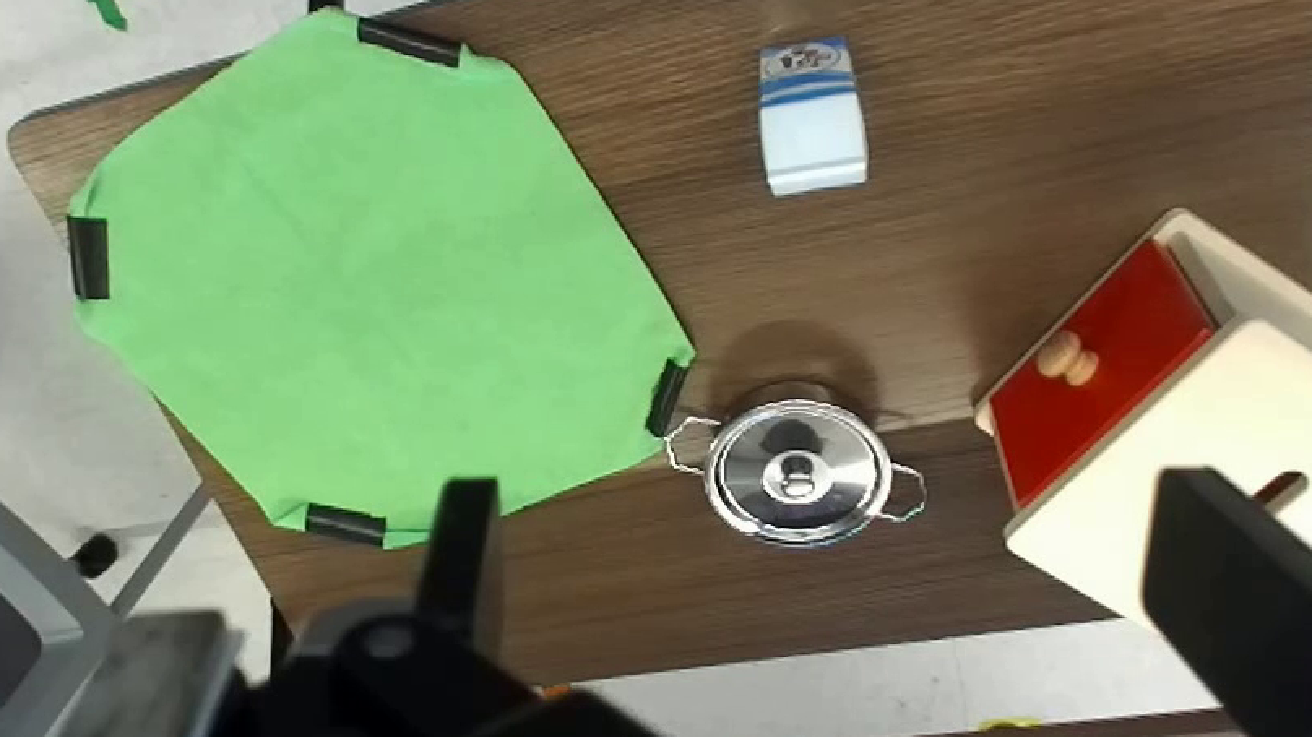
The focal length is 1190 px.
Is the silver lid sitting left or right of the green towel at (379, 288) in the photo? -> Right
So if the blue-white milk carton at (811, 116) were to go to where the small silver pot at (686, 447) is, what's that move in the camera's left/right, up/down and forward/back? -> 4.1 cm to the left, 14.5 cm down, 19.8 cm forward
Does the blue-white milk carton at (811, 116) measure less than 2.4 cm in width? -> Nope
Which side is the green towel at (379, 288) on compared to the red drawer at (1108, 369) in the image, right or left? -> Left
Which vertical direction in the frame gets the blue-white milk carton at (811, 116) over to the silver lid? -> Down
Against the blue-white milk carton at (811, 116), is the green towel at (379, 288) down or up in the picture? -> Down
